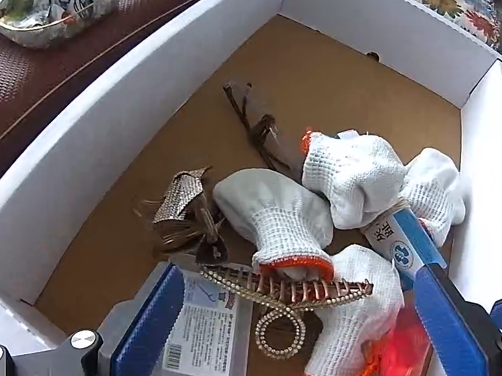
Query: Sweeping the white knit glove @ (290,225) farther from the red packet @ (404,354): fingers go on which side of the white knit glove, left or right, in the camera view? Return JSON.
Result: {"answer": "right"}
Query: Suppose the white knit glove got nudged directly away from the red packet @ (404,354). Would it move to the right or left in the image? Return JSON.
Result: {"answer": "left"}
Query: If you crop this photo from the top edge downward, is the white knit glove the last of the two to be cut away, compared with the red packet @ (404,354)? Return JSON.
Result: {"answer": "no"}
